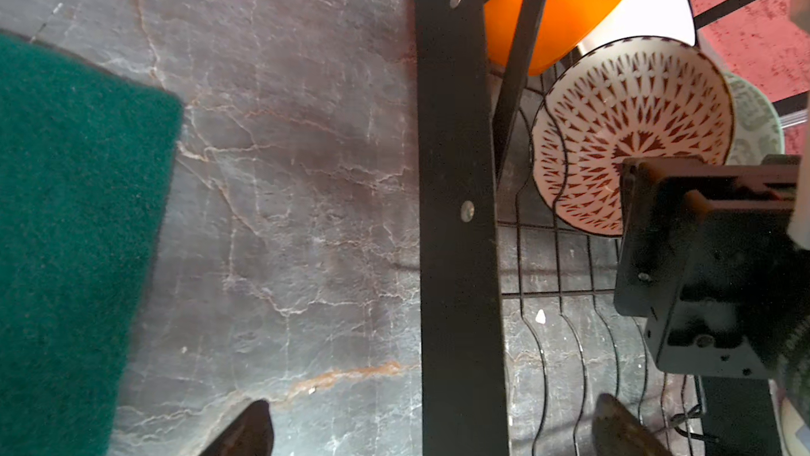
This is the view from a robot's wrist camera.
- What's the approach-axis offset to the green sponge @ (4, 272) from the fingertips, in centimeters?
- About 3 centimeters, forward only.
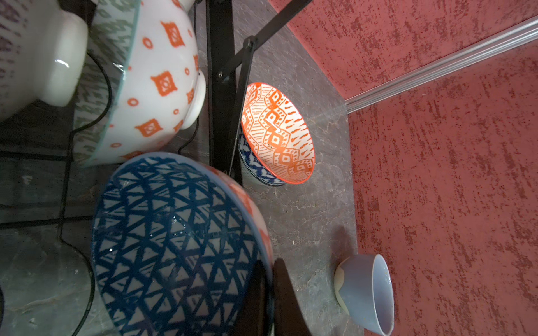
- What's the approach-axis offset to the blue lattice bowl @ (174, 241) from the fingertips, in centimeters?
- About 4 centimeters, forward only.
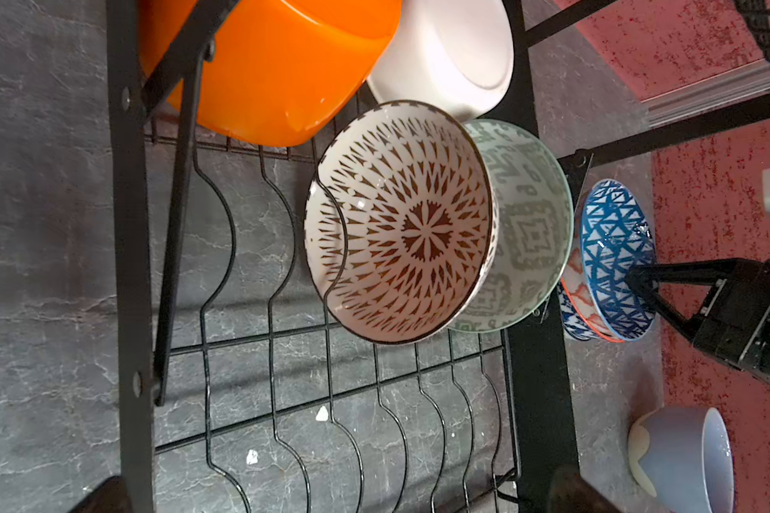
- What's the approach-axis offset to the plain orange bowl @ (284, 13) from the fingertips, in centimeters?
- About 11 centimeters, forward only.
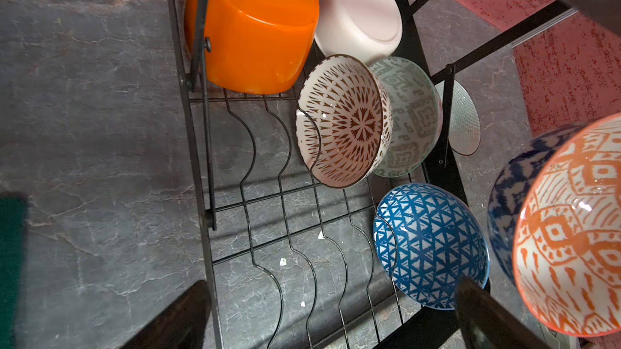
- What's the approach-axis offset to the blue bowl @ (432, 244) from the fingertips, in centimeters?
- About 14 centimeters, forward only.
